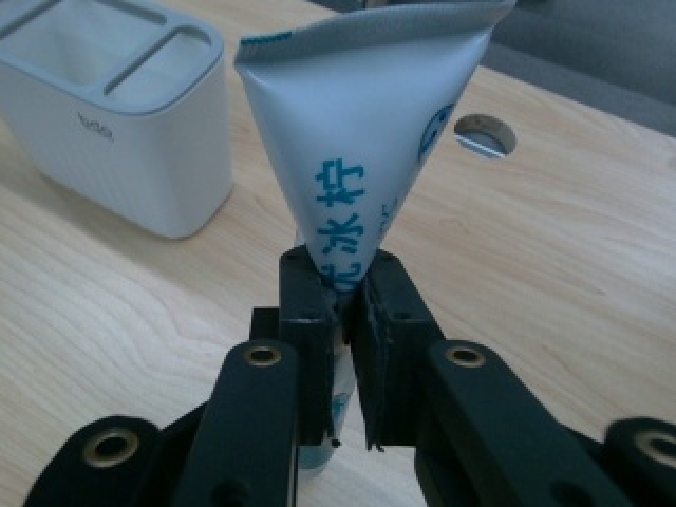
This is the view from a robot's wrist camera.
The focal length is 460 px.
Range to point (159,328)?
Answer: Around 26.1 centimeters
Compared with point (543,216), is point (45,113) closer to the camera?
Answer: Yes
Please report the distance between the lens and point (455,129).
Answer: Around 38.3 centimeters
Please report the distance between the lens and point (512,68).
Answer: Around 142.8 centimeters
